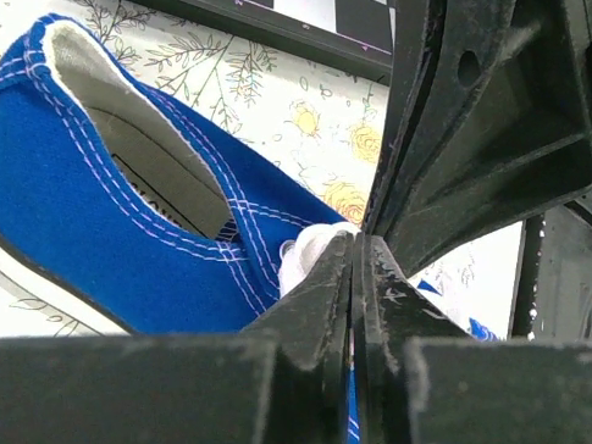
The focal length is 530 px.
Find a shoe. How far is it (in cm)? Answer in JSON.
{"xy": [129, 212], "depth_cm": 14.6}
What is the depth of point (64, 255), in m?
0.150
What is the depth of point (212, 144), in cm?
16.7
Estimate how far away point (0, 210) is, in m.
0.148
